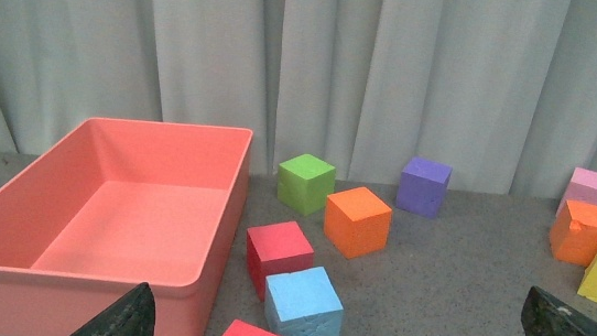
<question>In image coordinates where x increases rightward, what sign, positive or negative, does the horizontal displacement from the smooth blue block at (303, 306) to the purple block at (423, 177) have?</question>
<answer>positive</answer>
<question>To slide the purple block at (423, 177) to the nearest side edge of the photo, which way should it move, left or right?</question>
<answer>right</answer>
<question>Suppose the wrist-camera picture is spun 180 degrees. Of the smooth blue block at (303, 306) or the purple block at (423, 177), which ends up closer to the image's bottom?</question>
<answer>the purple block</answer>
